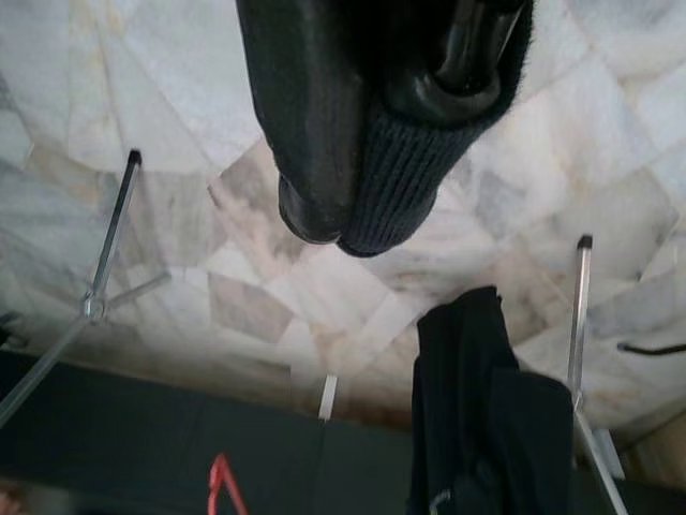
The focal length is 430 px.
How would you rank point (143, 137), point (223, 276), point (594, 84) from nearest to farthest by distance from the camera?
point (594, 84), point (143, 137), point (223, 276)

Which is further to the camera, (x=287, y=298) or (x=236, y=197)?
(x=287, y=298)

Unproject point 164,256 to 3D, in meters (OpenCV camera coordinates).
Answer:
(-0.510, -0.020, 1.220)

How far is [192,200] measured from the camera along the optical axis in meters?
1.060

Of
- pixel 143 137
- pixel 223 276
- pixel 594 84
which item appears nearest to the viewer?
pixel 594 84

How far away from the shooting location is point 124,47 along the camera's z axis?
0.836 meters

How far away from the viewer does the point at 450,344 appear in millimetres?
916

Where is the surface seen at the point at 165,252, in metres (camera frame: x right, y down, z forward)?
(-0.501, -0.032, 1.205)

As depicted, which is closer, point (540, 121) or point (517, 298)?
point (540, 121)

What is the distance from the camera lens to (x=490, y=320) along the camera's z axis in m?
0.904

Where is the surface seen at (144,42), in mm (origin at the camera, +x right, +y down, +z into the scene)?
(-386, -431, 824)

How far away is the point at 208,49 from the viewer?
813mm

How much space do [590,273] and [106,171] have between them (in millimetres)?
1199

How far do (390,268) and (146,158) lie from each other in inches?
25.67

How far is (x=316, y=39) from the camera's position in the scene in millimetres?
77

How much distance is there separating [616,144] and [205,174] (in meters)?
0.870

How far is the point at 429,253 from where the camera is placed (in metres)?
1.060

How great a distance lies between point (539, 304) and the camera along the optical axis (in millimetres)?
1118

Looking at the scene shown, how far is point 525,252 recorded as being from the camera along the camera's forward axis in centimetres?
101.0

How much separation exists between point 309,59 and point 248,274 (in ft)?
3.834

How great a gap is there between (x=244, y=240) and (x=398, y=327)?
1.695 ft

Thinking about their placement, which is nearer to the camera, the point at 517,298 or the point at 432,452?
the point at 432,452

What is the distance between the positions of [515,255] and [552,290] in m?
0.158
